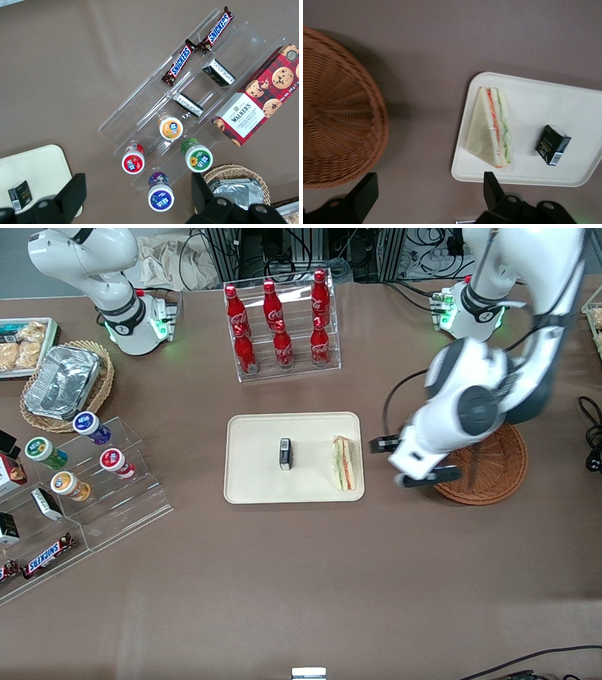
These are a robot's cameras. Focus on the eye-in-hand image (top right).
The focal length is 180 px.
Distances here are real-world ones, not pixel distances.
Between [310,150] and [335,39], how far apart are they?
22.2cm

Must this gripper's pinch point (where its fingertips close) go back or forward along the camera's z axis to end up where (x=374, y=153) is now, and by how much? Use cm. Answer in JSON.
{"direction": "forward", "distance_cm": 16.5}

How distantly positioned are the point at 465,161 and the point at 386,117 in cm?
21.1

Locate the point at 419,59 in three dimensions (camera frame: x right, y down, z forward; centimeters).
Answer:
(-6.2, -9.8, 32.2)

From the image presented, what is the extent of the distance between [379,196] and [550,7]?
54.0 centimetres

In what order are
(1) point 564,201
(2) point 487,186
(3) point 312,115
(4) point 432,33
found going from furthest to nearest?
(1) point 564,201, (3) point 312,115, (4) point 432,33, (2) point 487,186

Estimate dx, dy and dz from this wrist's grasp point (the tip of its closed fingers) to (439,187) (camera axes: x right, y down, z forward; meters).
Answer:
(-0.024, 0.131, 0.290)

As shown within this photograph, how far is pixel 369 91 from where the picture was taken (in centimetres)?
27.9

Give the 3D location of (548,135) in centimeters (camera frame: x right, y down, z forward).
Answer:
(20.8, 4.8, 39.6)

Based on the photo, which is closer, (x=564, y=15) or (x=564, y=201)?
(x=564, y=15)

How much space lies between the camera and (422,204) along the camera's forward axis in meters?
0.471

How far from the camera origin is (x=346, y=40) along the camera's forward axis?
0.296m

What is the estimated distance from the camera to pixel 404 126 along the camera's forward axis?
37.3 centimetres

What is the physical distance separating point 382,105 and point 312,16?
0.556 feet

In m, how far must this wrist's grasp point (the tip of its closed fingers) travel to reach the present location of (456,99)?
0.215

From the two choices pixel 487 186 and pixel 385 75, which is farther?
pixel 385 75

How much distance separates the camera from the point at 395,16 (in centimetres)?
29.0

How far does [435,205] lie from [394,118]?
0.893 feet

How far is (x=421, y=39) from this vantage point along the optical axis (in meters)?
0.308

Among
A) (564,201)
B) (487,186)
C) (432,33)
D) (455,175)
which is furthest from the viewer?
(564,201)

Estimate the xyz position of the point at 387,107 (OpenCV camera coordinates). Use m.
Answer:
(-0.128, -0.013, 0.352)

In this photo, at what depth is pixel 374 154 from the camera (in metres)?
0.329

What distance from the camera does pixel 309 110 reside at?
32.3 centimetres

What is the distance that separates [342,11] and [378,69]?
0.097 m

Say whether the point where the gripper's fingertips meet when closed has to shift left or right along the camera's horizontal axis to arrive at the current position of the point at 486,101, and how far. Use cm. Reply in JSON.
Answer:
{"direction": "right", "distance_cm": 7.5}

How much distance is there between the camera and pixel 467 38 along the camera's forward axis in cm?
31.6

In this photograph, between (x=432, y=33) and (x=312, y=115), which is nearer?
(x=432, y=33)
